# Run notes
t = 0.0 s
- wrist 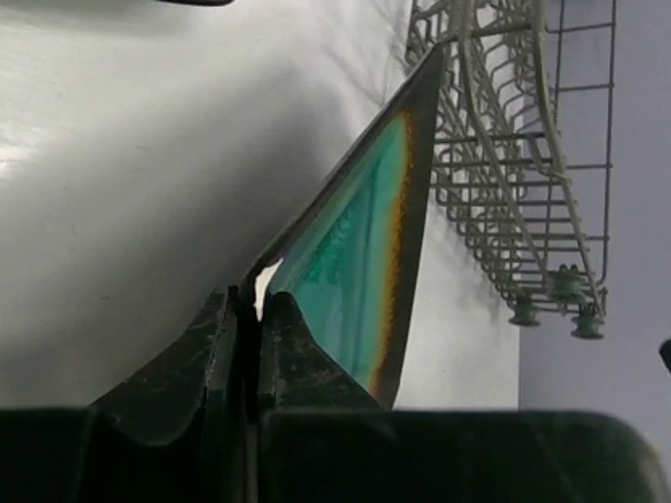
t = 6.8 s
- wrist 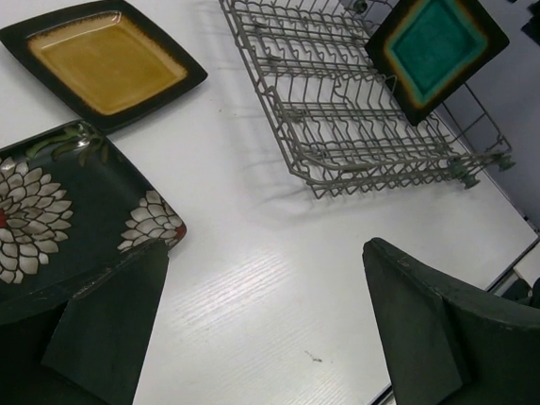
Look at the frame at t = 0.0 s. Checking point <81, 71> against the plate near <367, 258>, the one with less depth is point <81, 71>.
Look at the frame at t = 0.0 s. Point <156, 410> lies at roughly 7.9cm from the camera.
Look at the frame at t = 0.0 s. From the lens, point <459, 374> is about 52.4cm away.
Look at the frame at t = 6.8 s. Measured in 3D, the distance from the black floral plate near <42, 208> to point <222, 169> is 21.2cm.
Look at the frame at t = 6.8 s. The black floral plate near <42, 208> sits 38.6cm from the camera.
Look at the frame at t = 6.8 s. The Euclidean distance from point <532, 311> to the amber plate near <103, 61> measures 56.0cm.
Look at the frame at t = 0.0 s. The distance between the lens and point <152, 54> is 20.5cm.
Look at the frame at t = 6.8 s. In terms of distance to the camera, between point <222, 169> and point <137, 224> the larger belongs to point <222, 169>.
